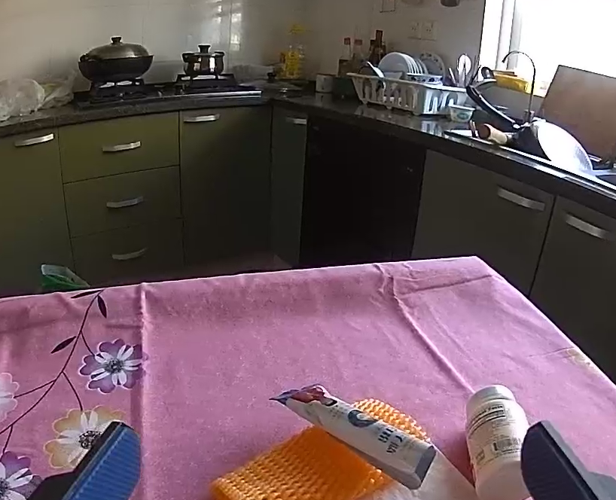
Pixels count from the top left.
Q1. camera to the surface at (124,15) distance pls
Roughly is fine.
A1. Roughly 185 centimetres.

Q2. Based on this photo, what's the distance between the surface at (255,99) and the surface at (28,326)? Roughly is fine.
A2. ~159 centimetres

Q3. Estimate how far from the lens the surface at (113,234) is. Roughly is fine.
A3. 172 centimetres, roughly.

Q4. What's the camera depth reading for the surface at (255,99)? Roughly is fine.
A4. It's roughly 183 centimetres from the lens.

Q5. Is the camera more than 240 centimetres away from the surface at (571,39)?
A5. no

